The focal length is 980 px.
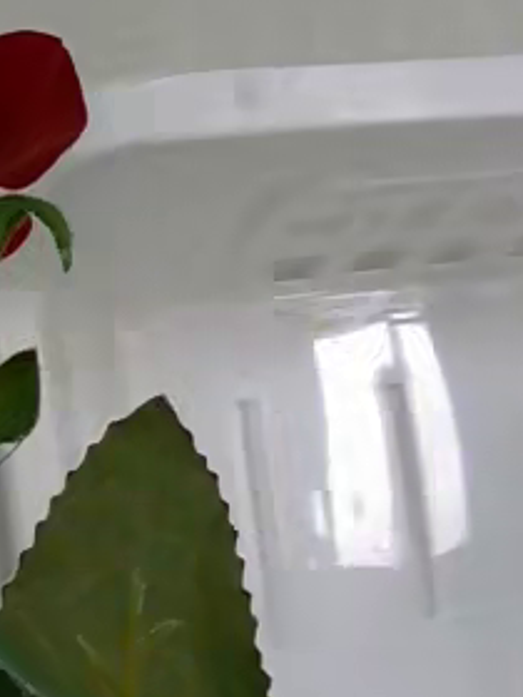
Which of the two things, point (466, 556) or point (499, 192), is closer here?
point (499, 192)

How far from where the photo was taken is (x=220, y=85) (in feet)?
0.686

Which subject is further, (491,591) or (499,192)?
(491,591)

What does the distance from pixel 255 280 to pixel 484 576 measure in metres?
0.118

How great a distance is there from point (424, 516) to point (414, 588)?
0.075ft

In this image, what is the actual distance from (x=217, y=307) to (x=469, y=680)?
0.142 metres

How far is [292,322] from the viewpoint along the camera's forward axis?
1.024 feet

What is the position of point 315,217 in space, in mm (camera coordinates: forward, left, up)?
(258, -14, 34)

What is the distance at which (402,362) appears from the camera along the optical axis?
0.314m

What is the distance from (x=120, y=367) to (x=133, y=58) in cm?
10.5

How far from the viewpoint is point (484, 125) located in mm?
219

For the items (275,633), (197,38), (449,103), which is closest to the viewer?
(449,103)

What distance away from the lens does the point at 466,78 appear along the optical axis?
216 mm

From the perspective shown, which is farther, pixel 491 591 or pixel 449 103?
pixel 491 591

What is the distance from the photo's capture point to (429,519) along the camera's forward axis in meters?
0.306

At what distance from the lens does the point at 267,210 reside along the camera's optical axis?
0.816 ft

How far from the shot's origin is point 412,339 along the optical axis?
316mm

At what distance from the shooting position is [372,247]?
11.22 inches

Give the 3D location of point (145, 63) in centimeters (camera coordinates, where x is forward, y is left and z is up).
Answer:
(33.2, 3.8, 9.4)

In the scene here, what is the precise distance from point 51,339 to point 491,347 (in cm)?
14.0

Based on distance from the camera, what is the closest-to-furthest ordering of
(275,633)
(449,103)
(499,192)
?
(449,103) → (499,192) → (275,633)

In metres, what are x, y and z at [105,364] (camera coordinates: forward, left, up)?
(0.303, 0.047, -0.005)

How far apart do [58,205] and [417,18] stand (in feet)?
0.586
